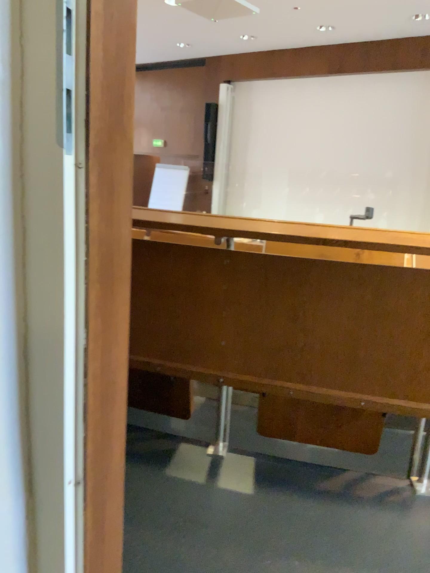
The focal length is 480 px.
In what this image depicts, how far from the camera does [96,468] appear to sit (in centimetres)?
63

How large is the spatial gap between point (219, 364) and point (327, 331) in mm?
358

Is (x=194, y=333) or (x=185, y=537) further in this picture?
(x=194, y=333)

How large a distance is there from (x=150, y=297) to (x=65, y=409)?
98 cm

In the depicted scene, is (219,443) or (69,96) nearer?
(69,96)

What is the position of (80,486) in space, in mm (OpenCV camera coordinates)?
(-171, 263, 612)

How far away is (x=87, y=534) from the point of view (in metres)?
0.64

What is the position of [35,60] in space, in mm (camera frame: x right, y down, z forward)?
(-177, -218, 475)

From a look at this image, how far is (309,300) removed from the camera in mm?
1397

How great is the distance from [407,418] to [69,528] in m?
1.88

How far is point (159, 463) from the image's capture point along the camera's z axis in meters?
1.50

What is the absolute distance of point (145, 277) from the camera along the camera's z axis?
1517 mm

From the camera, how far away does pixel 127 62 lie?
572 millimetres

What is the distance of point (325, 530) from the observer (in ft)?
4.17

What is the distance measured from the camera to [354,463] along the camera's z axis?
1979 mm

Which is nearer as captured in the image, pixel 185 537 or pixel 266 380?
pixel 185 537

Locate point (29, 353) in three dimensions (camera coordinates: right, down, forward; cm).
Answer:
(-21, 8, 55)

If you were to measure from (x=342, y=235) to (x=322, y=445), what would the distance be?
0.85m

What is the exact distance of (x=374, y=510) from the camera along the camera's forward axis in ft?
4.46

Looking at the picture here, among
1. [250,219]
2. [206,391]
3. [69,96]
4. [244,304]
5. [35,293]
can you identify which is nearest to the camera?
[69,96]

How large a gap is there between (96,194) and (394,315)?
3.49 feet

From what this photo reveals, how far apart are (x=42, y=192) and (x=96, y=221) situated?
69mm

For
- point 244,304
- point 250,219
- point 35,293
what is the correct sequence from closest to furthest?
point 35,293 → point 250,219 → point 244,304
